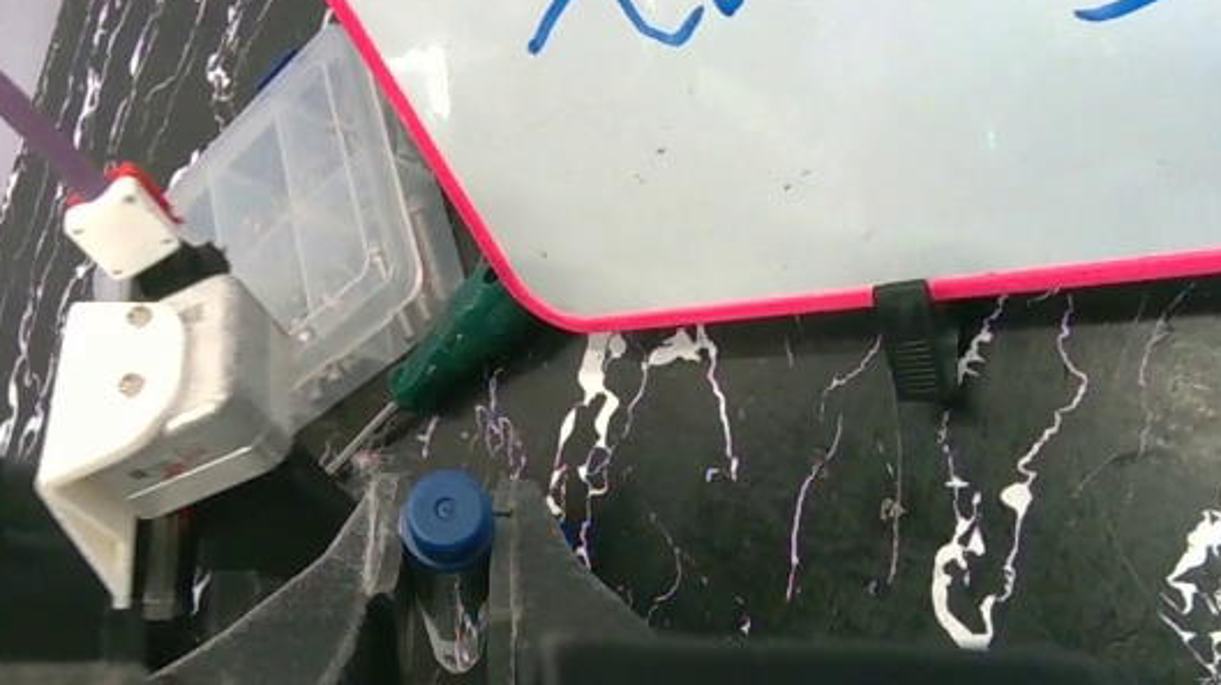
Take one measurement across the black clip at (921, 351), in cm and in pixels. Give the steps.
Physical span: about 3.3 cm
Edge pixels: (905, 281), (934, 405)
Span in pixels = sqrt((934 - 905)^2 + (405 - 281)^2) = 127 px
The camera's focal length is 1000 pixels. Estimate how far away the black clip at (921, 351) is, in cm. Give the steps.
Depth = focal length * physical span / span in pixels = 1000 * 3.3 / 127 = 26.0 cm
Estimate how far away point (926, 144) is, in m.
0.22
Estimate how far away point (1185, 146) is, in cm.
19.8
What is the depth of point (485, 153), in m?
0.29
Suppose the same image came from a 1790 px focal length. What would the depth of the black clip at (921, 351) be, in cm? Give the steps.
Depth = focal length * physical span / span in pixels = 1790 * 3.3 / 127 = 46.5 cm
